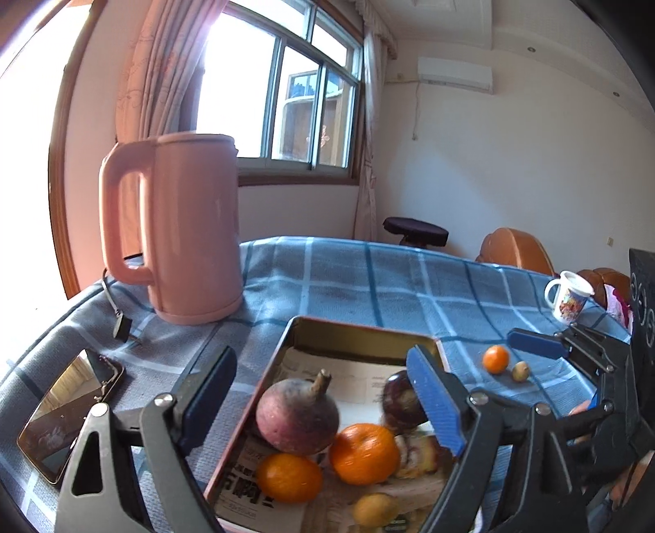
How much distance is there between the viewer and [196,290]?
276mm

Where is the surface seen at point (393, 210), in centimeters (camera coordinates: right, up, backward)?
(77.8, 73.7, -251.3)

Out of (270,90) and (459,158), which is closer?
(270,90)

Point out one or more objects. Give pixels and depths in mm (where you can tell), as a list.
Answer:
- stem [320, 383]
- yellow fruit [374, 508]
- blue checked cloth [368, 278]: 400 mm
- pink kettle [183, 234]: 251 mm
- phone [69, 414]
- paper-lined metal tray [360, 330]: 240 mm

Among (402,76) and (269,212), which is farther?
(402,76)

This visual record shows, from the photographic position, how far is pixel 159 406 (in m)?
0.066

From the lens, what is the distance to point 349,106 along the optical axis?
194.0 cm

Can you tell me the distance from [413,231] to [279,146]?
1257mm

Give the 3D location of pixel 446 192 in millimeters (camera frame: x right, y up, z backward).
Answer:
(1260, 877, -2166)

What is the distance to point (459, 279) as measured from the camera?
1.374ft

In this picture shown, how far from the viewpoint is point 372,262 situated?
0.421 metres

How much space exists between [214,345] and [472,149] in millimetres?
2645

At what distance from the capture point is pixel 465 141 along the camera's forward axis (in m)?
1.876

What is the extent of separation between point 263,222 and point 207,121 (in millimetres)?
656

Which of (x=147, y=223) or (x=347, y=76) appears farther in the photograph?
(x=347, y=76)

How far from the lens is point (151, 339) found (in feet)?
0.779

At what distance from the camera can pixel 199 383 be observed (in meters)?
0.083

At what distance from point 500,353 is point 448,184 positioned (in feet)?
7.901
